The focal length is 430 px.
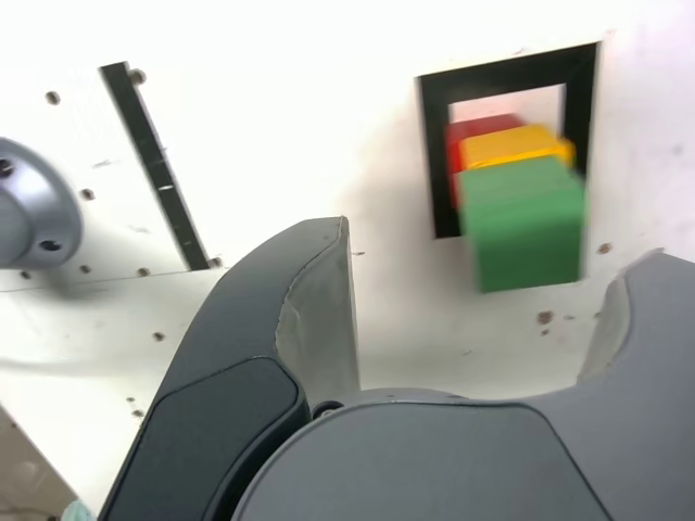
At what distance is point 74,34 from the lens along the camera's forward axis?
0.253m

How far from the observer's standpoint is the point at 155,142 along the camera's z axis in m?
0.282

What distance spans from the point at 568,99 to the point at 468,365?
0.212 m

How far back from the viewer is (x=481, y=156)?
18.8 cm

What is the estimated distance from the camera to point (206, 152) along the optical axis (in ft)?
0.923

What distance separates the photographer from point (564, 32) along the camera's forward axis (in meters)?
0.224

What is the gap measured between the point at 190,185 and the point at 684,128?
1.011 feet

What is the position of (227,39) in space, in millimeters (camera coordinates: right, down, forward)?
(-68, -129, 245)

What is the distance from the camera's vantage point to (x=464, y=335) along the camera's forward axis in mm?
335

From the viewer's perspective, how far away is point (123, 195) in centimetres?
30.5

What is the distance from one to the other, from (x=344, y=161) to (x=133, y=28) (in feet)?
0.482

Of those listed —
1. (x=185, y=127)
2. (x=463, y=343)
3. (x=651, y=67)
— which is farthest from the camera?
(x=463, y=343)

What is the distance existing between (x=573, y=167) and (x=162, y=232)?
0.287 meters

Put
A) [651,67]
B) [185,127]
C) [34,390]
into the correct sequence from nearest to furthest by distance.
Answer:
[651,67], [185,127], [34,390]

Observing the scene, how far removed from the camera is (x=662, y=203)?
10.40 inches

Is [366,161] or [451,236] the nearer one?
[366,161]

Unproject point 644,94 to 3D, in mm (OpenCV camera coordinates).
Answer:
(168, -93, 235)

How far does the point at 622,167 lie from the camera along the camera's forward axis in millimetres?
256

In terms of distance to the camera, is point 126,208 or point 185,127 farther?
point 126,208

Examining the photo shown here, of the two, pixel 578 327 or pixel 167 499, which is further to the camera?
pixel 578 327

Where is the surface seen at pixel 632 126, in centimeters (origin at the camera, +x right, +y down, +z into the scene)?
(16.7, -7.8, 24.4)

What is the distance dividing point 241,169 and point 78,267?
0.173 m

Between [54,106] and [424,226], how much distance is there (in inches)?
10.16
